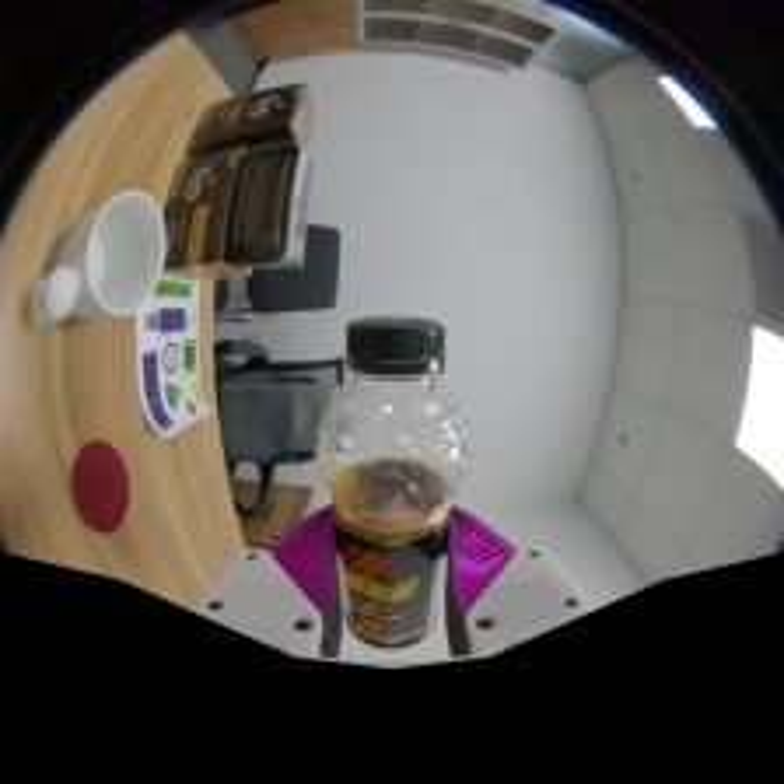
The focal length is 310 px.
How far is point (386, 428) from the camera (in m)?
0.096
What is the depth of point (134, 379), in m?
0.234
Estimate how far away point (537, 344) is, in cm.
162.4
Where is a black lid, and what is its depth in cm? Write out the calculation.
Pixel: (383, 344)
Endpoints: (348, 346), (442, 346)
Span in pixels = 442 - 348 = 94 px
Actual span ≈ 3.1 cm
Distance = focal length · actual span / span in pixels = 310 · 3.1 / 94 = 10.2 cm
